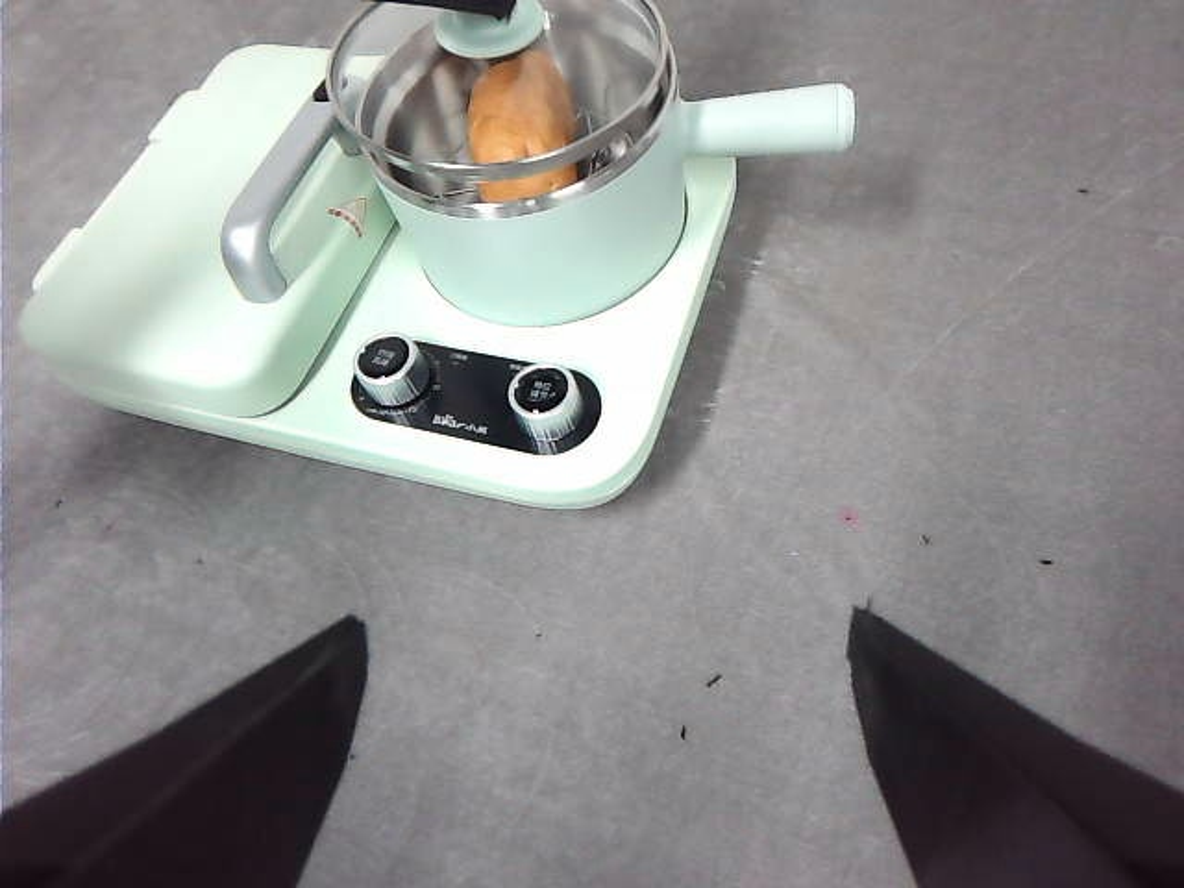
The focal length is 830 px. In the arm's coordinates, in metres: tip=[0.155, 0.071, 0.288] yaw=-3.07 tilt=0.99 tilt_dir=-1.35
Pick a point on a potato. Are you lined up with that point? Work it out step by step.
Potato: at (520, 115)
Going straight down, the gripper lands at: (744, 881)
Error right in the image ≈ -0.066 m
Error up in the image ≈ 0.298 m
Image right, in the arm's axes = (cos(yaw), sin(yaw)) = (cos(-3.07), sin(-3.07)) = (-0.997, -0.072)
Image up, in the arm's axes = (-sin(yaw), cos(yaw)) = (0.072, -0.997)
Move = error right × image right + error up × image up = -0.066 × (-0.997, -0.072) + 0.298 × (0.072, -0.997) = (0.087, -0.292) m
New position = tip + move = (0.155, 0.071) + (0.087, -0.292) = (0.242, -0.221) m
Length of the move = √(0.087² + (-0.292)²) = 0.305 m
Lined up (within 0.02 m)? 0.305 ≥ 0.02, so no
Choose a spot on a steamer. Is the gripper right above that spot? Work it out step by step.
Steamer: at (546, 243)
Going straight down, the gripper lands at: (744, 881)
Error right in the image ≈ -0.060 m
Error up in the image ≈ 0.249 m
Image right, in the arm's axes = (cos(yaw), sin(yaw)) = (cos(-3.07), sin(-3.07)) = (-0.997, -0.072)
Image up, in the arm's axes = (-sin(yaw), cos(yaw)) = (0.072, -0.997)
Move = error right × image right + error up × image up = -0.060 × (-0.997, -0.072) + 0.249 × (0.072, -0.997) = (0.078, -0.244) m
New position = tip + move = (0.155, 0.071) + (0.078, -0.244) = (0.233, -0.173) m
Length of the move = √(0.078² + (-0.244)²) = 0.256 m
Lined up (within 0.02 m)? 0.256 ≥ 0.02, so no
